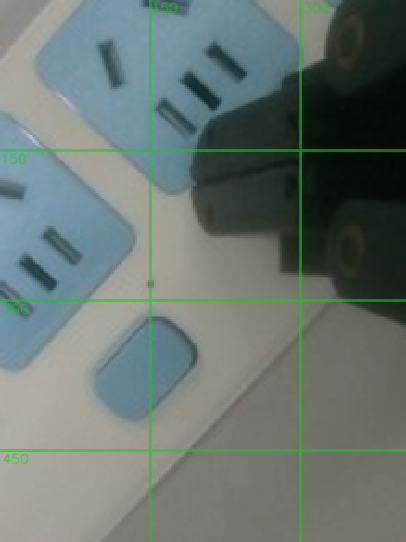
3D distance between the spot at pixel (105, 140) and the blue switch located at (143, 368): 4.0 cm
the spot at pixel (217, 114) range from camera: 10.9 cm
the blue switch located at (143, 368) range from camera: 11.4 cm
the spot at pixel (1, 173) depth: 11.1 cm
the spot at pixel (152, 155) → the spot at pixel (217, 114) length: 1.3 cm
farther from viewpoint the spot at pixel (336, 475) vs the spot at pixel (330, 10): The spot at pixel (336, 475)
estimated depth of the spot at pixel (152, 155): 11.0 cm
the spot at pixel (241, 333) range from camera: 11.4 cm
